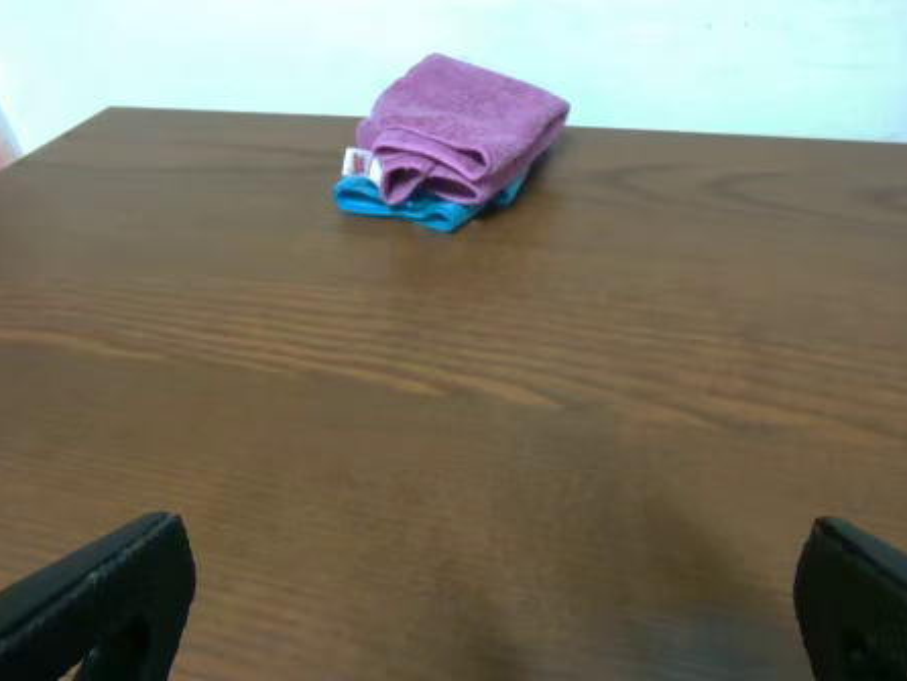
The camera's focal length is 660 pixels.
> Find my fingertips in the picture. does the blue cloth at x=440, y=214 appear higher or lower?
The blue cloth at x=440, y=214 is higher in the picture.
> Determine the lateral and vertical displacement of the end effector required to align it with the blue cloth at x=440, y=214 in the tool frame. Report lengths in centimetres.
It's 3.4 centimetres left and 6.7 centimetres down.
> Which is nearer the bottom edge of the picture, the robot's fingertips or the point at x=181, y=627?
The point at x=181, y=627 is closer to the bottom edge than the robot's fingertips.
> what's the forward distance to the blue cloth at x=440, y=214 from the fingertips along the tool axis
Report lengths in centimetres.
37.6 centimetres forward.
